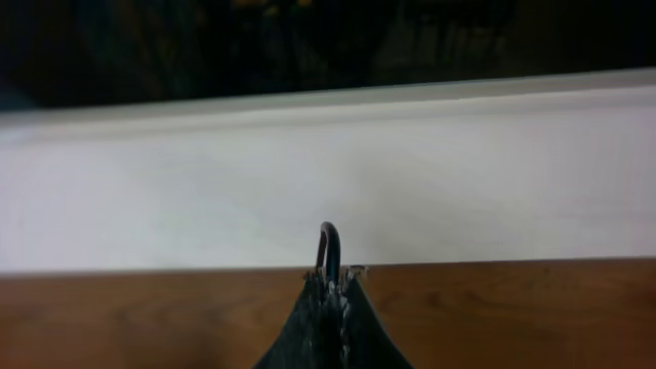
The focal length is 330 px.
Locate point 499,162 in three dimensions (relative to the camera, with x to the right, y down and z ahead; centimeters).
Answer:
(27.4, -3.2, 51.9)

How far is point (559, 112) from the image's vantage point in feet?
1.51

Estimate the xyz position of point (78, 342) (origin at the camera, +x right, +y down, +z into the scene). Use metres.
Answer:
(-0.480, 0.311, 0.642)

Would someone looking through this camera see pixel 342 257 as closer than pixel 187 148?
No

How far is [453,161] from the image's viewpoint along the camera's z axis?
1.704 feet

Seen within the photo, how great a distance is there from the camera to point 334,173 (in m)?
0.54

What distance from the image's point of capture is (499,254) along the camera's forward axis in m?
0.67

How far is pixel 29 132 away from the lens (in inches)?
20.02

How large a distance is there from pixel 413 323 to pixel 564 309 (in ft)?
0.90

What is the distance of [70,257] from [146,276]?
16.3 cm

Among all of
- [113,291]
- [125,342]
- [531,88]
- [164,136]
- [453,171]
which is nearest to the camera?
[531,88]

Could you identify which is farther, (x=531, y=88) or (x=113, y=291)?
(x=113, y=291)

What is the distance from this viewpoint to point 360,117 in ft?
1.56

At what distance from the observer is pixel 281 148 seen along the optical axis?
0.51 meters

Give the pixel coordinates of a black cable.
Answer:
(327, 241)

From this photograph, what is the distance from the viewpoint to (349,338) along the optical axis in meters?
0.06

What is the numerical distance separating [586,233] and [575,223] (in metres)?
0.04

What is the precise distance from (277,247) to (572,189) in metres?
0.54
